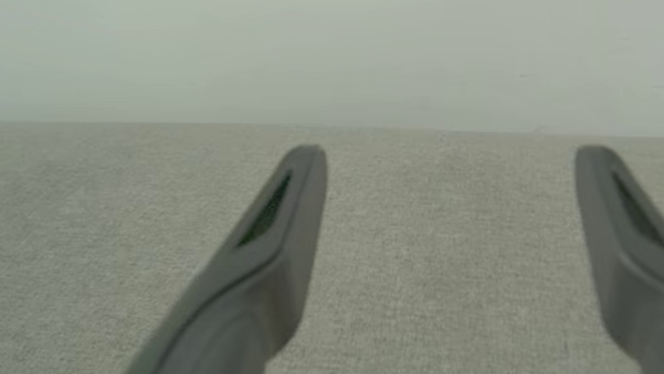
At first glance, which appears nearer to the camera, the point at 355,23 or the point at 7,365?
the point at 7,365

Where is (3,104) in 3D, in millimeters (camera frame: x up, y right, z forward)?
(110, -418, 873)

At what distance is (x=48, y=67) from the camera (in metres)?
0.819

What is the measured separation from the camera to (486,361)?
0.978 feet

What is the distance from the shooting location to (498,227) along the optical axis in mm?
382

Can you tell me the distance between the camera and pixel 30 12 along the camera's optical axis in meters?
0.783

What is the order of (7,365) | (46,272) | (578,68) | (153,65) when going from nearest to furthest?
(7,365) < (46,272) < (578,68) < (153,65)

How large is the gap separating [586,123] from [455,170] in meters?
0.287

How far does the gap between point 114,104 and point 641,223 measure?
2.640ft

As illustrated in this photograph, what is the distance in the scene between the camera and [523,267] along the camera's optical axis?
348 mm

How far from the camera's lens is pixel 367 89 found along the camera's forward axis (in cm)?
70.9

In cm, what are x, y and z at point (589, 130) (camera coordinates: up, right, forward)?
(6.3, 28.5, 66.1)

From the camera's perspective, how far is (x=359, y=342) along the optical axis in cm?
32.0

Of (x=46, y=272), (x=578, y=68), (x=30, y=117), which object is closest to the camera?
(x=46, y=272)

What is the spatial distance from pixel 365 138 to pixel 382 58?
0.639 feet

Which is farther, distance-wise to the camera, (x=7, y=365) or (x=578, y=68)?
(x=578, y=68)

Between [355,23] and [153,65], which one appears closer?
[355,23]

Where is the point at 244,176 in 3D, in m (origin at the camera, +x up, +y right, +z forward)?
(0.009, -0.063, 0.479)

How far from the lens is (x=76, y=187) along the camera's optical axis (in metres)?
0.494

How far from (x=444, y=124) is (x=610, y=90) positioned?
19.0 centimetres

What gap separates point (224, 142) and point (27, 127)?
221mm

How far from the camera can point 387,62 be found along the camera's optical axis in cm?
68.5

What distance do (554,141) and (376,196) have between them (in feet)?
0.552
